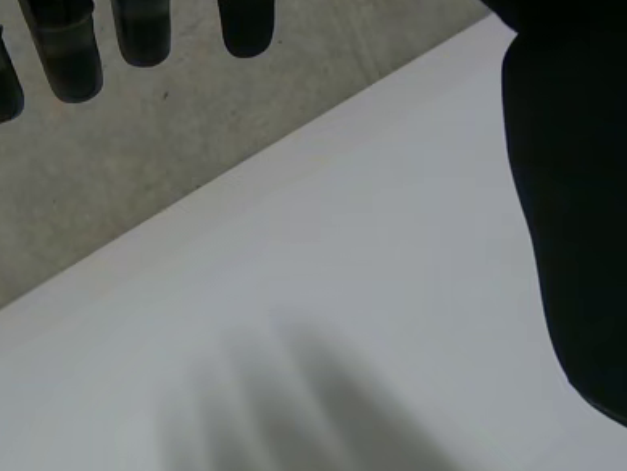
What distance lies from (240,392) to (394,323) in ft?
0.256

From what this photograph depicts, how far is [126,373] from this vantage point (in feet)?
1.209

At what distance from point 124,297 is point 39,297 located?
0.589 ft

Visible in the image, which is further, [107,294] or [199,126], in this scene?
[199,126]

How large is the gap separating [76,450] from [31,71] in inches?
16.79

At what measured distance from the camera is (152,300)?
0.452 meters

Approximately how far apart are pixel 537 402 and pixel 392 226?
174 mm

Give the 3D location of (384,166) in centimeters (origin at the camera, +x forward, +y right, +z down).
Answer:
(46.4, 5.0, -4.8)

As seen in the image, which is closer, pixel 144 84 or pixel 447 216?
pixel 447 216

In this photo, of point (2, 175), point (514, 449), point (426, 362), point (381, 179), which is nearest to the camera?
point (514, 449)

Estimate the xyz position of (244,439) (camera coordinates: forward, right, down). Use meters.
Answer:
(0.259, -0.029, 0.086)

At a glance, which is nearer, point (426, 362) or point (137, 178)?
point (426, 362)

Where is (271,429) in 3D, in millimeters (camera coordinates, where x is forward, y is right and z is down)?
(257, -18, 81)

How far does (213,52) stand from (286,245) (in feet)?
1.049

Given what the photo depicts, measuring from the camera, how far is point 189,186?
26.97 inches

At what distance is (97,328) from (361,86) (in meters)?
0.406

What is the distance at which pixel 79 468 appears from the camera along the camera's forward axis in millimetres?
300

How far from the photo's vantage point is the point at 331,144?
1.915ft

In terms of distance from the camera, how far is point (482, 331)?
0.251 meters

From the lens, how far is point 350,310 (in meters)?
0.310

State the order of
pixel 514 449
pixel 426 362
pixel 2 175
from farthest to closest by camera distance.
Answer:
pixel 2 175 > pixel 426 362 > pixel 514 449

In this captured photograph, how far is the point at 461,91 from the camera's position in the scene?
21.11 inches

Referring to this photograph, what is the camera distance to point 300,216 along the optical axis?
0.456 meters
